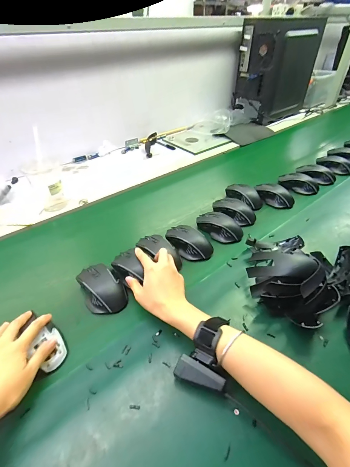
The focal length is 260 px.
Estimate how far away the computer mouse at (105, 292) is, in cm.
48.5
